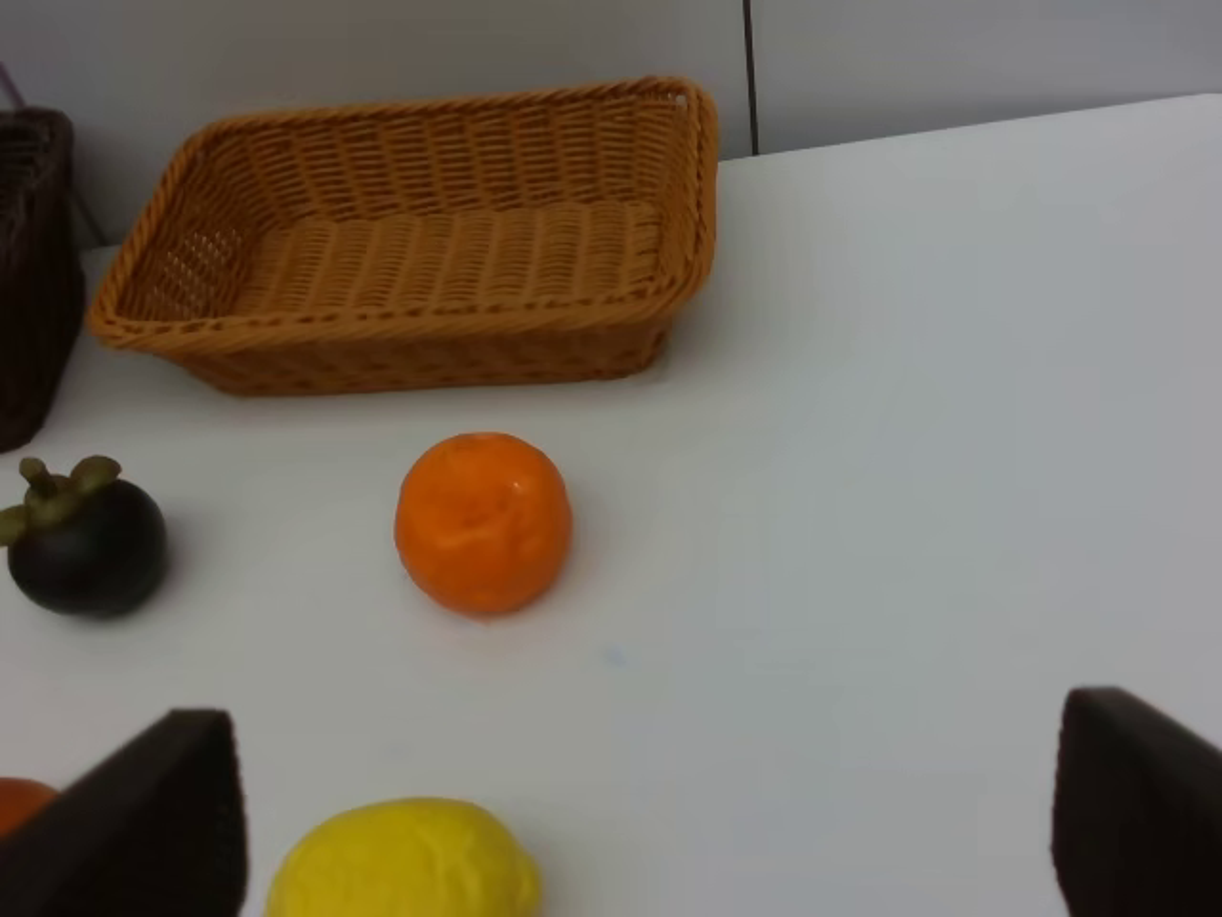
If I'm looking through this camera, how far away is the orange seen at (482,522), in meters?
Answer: 0.445 meters
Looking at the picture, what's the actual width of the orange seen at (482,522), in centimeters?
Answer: 6.9 centimeters
